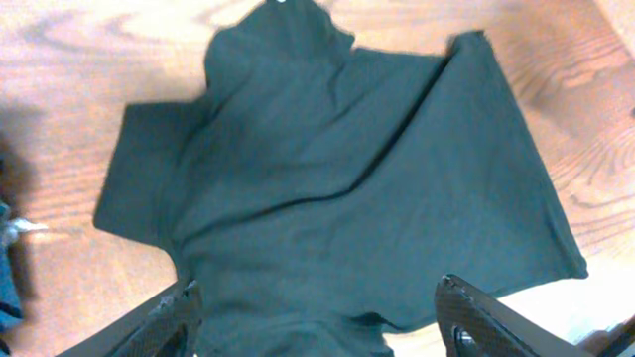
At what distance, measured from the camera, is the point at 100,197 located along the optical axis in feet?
1.142

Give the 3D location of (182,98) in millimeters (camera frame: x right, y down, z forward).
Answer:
(-175, -102, 408)

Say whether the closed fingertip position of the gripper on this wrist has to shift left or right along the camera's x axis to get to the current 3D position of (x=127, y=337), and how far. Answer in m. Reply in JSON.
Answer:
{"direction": "left", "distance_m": 0.036}

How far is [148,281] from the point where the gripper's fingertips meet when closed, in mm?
310

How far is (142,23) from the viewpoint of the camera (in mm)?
424

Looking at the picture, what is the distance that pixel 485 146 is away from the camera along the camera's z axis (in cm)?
52.1

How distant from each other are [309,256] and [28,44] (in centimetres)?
41.7

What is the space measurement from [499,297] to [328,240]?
25.6 cm

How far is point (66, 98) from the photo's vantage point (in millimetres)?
370

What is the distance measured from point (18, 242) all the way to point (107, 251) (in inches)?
3.16

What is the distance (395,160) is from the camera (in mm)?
463

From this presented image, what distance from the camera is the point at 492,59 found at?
1.925 ft

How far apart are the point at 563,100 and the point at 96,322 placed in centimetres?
80.0

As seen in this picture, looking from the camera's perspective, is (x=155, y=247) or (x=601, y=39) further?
(x=601, y=39)

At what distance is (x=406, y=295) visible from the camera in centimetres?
40.7

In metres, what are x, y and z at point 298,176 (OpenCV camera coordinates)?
(-0.028, -0.004, 0.417)

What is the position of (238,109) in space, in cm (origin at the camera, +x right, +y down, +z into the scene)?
(-10.7, -9.1, 42.3)

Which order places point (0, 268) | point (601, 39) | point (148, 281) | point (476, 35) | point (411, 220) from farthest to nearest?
point (601, 39)
point (476, 35)
point (411, 220)
point (148, 281)
point (0, 268)

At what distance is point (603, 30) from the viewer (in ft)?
2.368

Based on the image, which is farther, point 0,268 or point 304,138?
point 304,138

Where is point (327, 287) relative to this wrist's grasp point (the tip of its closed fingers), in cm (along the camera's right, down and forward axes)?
(1.0, 9.5, 28.8)

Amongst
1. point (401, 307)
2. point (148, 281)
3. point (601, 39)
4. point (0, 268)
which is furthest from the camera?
point (601, 39)

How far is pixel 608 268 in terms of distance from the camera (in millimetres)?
511

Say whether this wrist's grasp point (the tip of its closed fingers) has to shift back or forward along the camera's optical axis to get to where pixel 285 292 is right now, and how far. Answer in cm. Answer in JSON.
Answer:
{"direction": "forward", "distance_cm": 27.4}

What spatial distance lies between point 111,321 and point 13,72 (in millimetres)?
302

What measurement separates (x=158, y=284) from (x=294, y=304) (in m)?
0.148

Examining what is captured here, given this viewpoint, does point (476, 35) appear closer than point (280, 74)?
No
